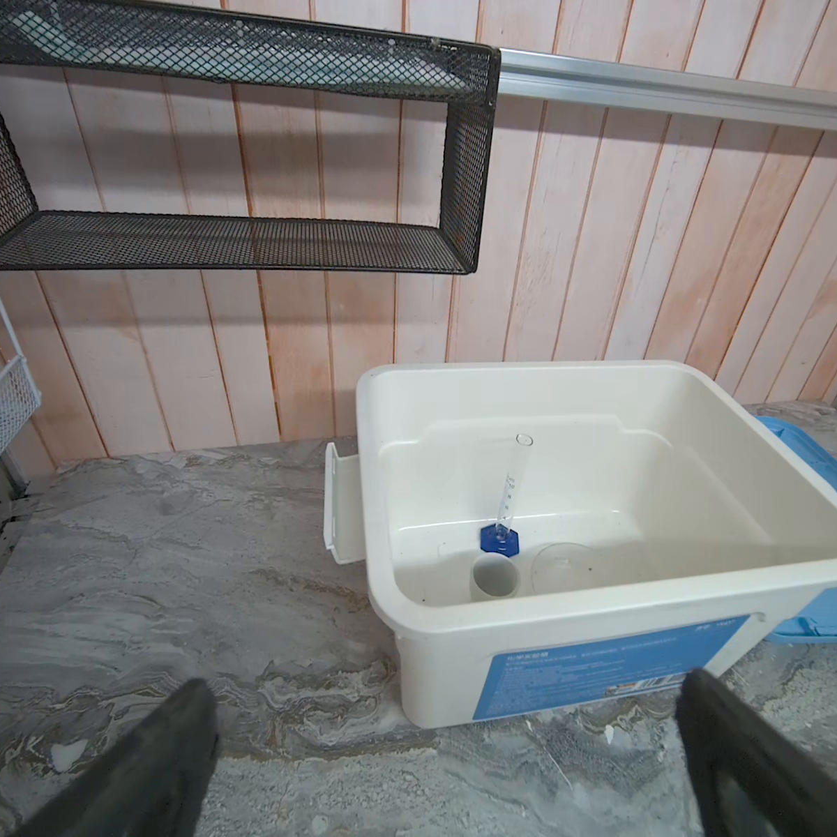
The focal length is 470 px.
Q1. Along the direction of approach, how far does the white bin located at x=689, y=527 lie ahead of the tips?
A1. 295 millimetres

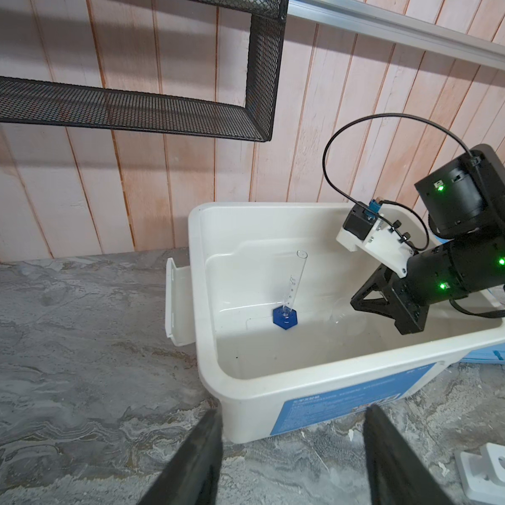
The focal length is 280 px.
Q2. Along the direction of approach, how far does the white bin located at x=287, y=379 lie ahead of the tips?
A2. 90 millimetres

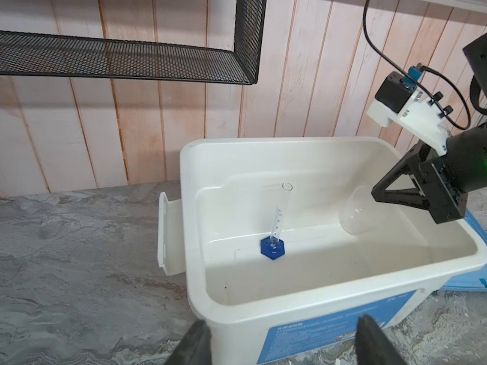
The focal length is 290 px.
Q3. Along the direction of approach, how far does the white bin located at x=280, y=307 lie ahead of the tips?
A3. 100 millimetres

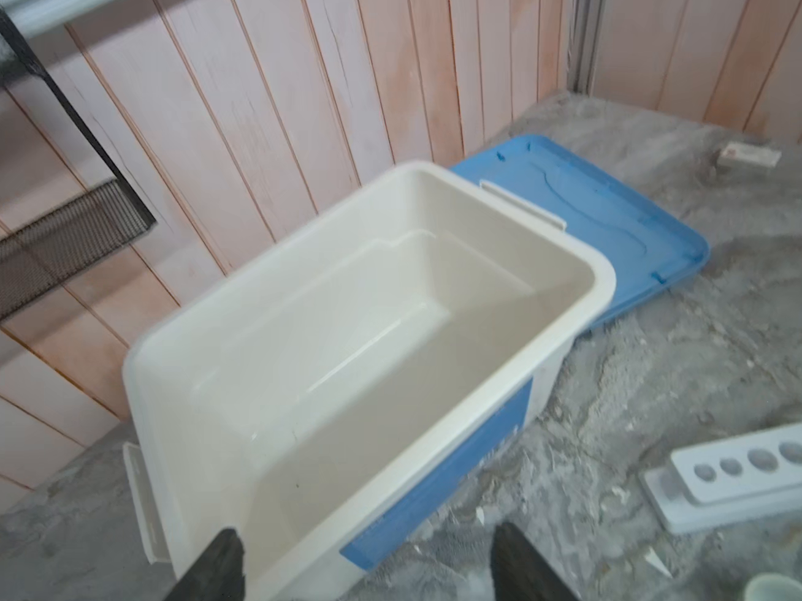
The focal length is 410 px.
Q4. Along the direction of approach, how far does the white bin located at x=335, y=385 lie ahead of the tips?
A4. 329 millimetres

